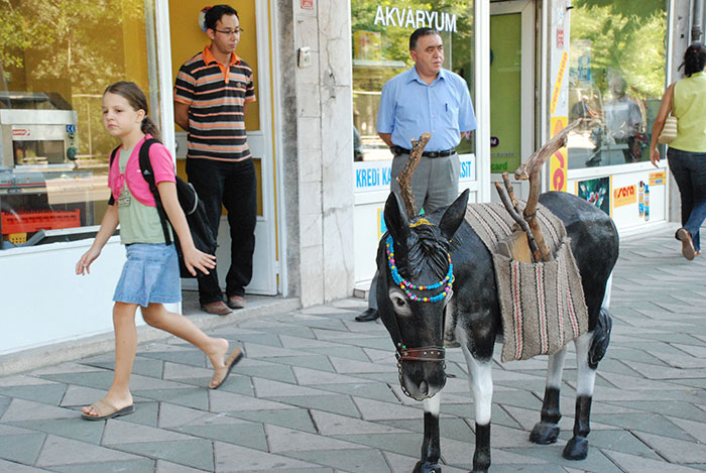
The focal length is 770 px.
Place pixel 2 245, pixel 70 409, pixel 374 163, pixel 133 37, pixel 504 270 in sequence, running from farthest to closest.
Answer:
1. pixel 374 163
2. pixel 133 37
3. pixel 2 245
4. pixel 70 409
5. pixel 504 270

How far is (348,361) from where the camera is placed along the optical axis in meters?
5.23

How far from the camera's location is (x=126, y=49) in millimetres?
6031

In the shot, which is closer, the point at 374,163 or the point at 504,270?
the point at 504,270

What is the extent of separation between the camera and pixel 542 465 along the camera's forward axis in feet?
11.7

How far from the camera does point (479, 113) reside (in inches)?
342

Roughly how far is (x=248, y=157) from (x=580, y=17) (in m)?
6.05

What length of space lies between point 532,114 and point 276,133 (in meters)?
4.15

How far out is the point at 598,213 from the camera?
3627 mm

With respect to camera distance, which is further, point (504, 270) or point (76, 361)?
point (76, 361)

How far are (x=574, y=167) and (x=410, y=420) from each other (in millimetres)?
7025

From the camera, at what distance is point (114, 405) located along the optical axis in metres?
4.19

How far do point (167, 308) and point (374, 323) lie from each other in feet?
5.36

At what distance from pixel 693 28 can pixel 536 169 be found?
9948mm

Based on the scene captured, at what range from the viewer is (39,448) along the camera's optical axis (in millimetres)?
3771

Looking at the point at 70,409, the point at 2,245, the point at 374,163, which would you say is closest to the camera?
the point at 70,409

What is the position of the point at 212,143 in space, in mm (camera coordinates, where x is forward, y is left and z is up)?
(6242, 1134, 748)

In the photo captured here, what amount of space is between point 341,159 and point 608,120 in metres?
5.76

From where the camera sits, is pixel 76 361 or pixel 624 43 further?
pixel 624 43

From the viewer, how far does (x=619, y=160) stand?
36.9ft

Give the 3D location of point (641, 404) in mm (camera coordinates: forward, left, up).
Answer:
(4355, -1624, -947)

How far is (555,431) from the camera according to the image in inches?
150

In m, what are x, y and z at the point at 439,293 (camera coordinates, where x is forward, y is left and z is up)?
(2.83, -0.32, -0.21)
